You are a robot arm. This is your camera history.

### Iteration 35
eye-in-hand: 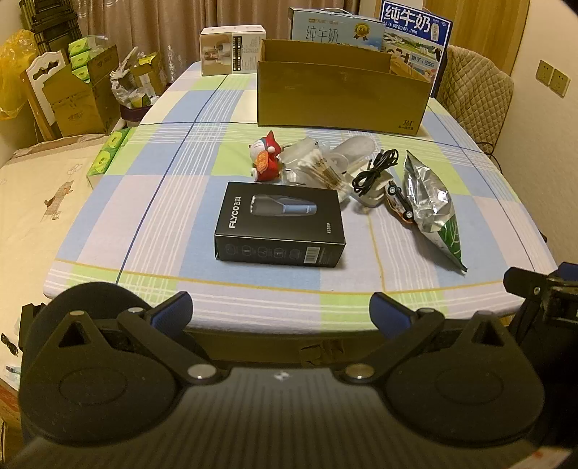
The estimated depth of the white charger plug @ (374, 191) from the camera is 0.33 m.
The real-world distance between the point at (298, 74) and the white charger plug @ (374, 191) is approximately 0.24 m.
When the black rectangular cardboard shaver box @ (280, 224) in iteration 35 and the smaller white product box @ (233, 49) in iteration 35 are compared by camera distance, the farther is the smaller white product box.
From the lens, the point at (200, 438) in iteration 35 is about 0.04 m away.

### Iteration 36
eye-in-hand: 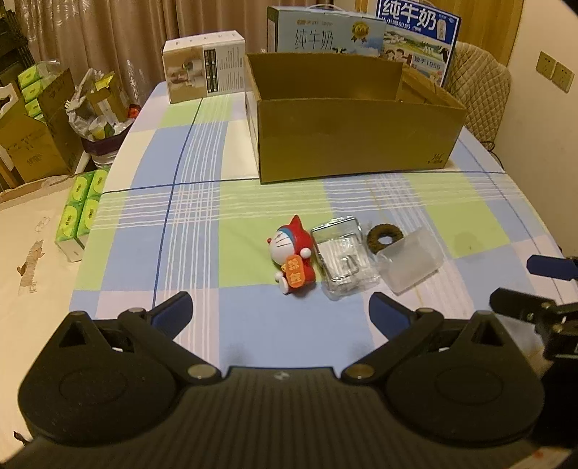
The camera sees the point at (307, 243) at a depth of 0.26 m.
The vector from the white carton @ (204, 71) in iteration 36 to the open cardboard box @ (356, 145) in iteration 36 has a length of 0.38 m.

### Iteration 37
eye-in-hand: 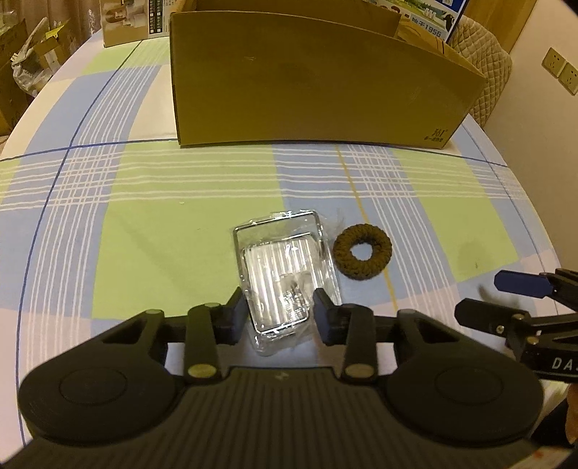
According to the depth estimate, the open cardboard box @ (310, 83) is 0.20 m from the camera.
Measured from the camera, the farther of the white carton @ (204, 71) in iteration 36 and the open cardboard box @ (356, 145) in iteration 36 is the white carton.
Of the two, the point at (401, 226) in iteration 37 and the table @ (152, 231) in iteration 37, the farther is the point at (401, 226) in iteration 37.

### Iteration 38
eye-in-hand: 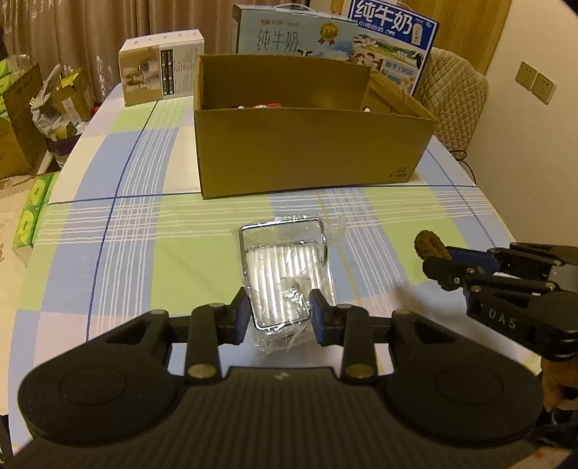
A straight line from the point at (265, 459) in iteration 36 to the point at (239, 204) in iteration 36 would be 0.33 m long.
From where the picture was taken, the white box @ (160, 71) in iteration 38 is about 0.44 m away.
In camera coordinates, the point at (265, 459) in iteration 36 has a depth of 0.03 m.
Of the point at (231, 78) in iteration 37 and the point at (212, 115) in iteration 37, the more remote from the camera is the point at (212, 115) in iteration 37.
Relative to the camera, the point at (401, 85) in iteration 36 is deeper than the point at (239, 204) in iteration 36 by 0.13 m.
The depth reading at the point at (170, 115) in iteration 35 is 0.50 m.
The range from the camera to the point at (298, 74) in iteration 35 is 0.40 m.
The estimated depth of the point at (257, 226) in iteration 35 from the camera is 0.26 m.
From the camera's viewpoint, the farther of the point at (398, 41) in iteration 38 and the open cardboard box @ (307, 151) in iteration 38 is the point at (398, 41) in iteration 38.
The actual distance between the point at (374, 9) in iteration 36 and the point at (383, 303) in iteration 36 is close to 0.74 m.
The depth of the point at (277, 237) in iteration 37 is 0.17 m.
